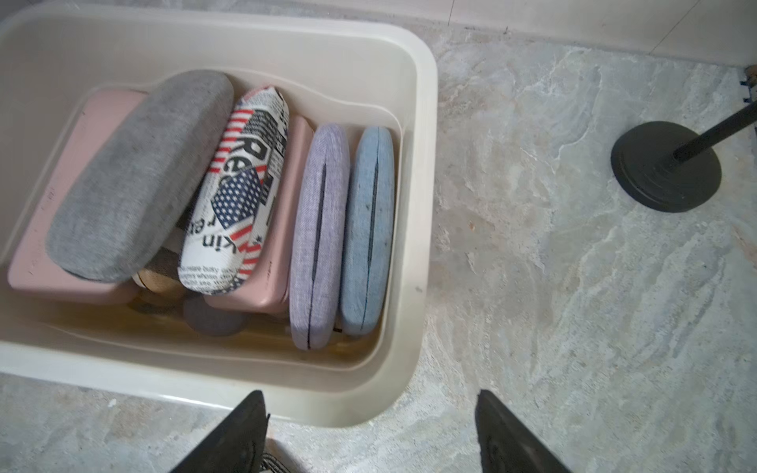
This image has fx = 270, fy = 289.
The horizontal offset in the image from the tool tip to the black-based stand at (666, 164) is 35.4 cm right.
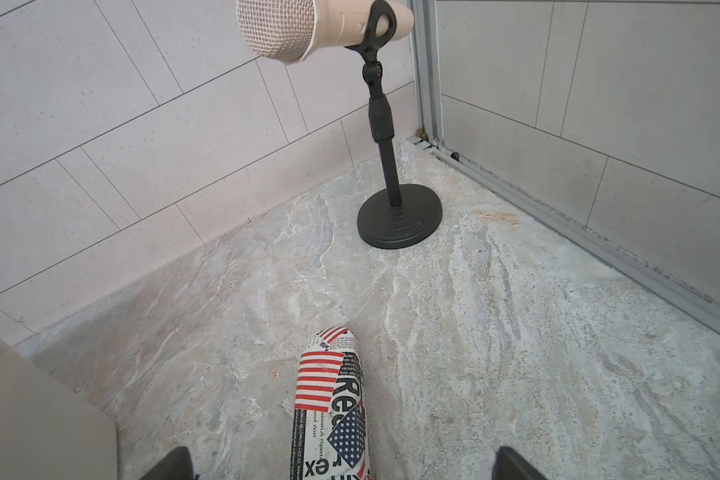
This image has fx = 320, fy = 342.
The horizontal offset in the image from the tool tip to the microphone stand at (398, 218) is 7.4 cm right.
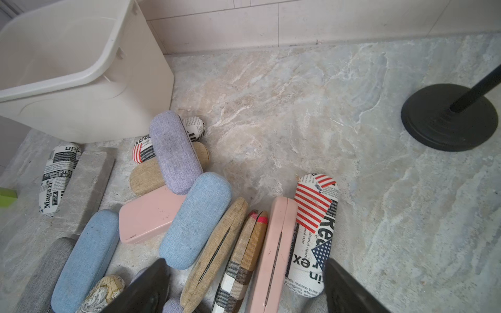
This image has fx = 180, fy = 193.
The horizontal offset in the image from the tool tip to the smooth pink case at (147, 215) is 17.1 cm left.
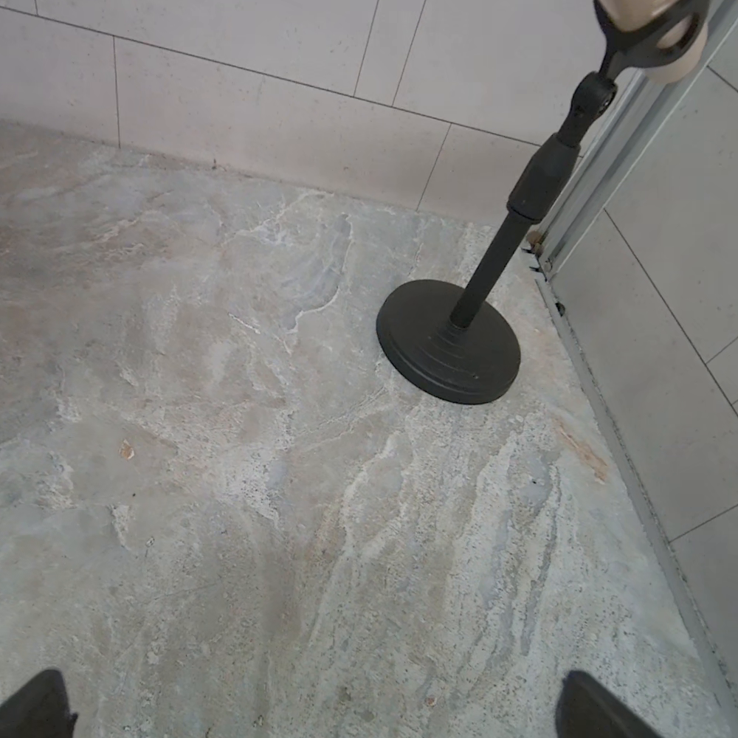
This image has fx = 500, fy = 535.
The horizontal offset in the image from the tool tip to the black-based microphone stand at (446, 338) is 10.3 cm right.
